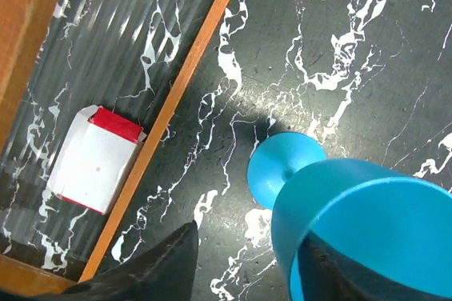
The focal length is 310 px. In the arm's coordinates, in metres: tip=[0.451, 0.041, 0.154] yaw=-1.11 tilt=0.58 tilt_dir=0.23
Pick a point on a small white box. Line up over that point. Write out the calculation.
Small white box: pixel (97, 155)
Spot straight below the gripper: (227, 169)
Error right in the picture ≈ -0.100 m
Error up in the picture ≈ 0.018 m
Picture right, in the arm's axes = (cos(yaw), sin(yaw)) = (cos(-1.11), sin(-1.11)) = (0.445, -0.896)
Picture up, in the arm's axes = (-sin(yaw), cos(yaw)) = (0.896, 0.445)
Move = error right × picture right + error up × picture up = -0.100 × (0.445, -0.896) + 0.018 × (0.896, 0.445) = (-0.028, 0.098) m
Goal = tip + move = (0.451, 0.041) + (-0.028, 0.098) = (0.423, 0.139) m
Length of the move = √((-0.028)² + 0.098²) = 0.102 m
Lined up before the move (within 0.02 m)? 0.102 ≥ 0.02, so no
